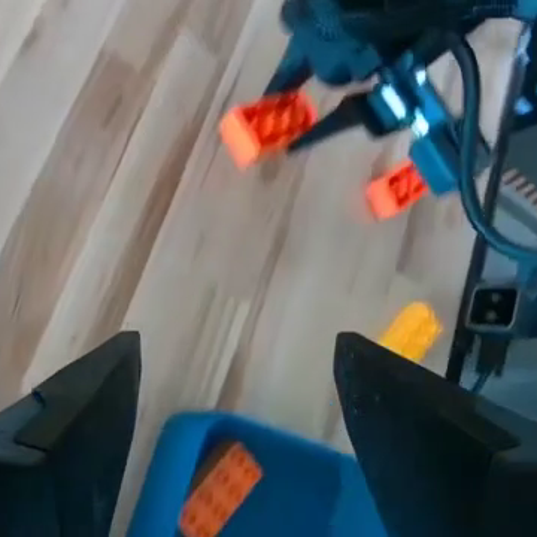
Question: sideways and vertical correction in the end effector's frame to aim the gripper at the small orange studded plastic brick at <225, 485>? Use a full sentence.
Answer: The gripper should go 0.5 centimeters to the right and 18.6 centimeters down.

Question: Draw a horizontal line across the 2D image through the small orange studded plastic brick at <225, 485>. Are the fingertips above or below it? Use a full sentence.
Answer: In the 2D image, the fingertips are above the small orange studded plastic brick at <225, 485>.

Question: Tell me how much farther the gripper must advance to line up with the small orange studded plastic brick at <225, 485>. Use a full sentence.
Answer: Along the gripper's pointing direction, the small orange studded plastic brick at <225, 485> lies ahead of the fingertips by 15.6 centimeters.

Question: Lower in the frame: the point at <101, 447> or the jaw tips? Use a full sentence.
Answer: The point at <101, 447> is lower in the frame.

